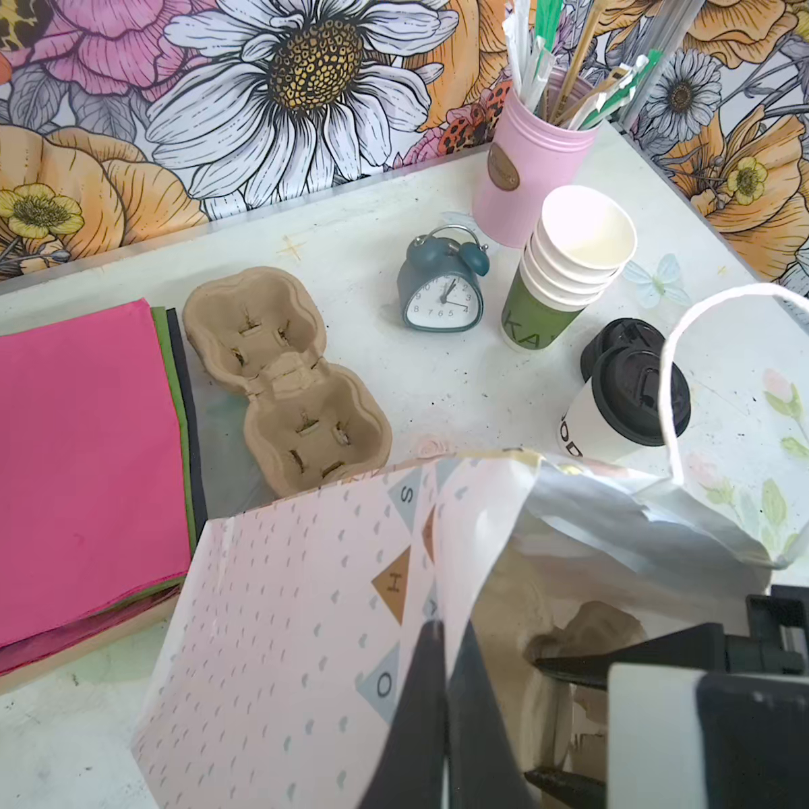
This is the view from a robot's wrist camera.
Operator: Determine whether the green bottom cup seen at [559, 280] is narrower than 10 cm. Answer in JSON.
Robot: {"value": true}
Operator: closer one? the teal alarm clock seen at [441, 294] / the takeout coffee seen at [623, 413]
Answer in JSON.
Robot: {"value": "takeout coffee"}
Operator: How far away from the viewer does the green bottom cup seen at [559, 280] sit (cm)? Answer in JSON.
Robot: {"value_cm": 39.9}
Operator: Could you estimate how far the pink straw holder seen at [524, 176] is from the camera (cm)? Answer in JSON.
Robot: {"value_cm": 50.0}
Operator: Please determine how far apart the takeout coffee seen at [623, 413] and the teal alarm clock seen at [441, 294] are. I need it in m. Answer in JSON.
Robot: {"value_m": 0.206}
